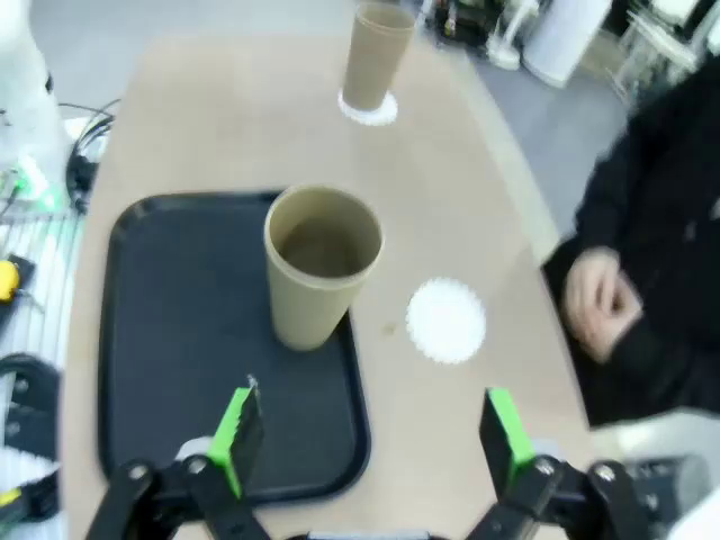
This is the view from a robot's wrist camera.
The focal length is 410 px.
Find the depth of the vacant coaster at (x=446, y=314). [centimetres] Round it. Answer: It's 47 centimetres away.
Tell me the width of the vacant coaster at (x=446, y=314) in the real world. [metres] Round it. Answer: Around 0.10 metres across.
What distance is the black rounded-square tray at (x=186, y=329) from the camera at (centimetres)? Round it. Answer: Close to 39 centimetres.
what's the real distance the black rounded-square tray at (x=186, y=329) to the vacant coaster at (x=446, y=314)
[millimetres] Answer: Estimated: 289 millimetres.
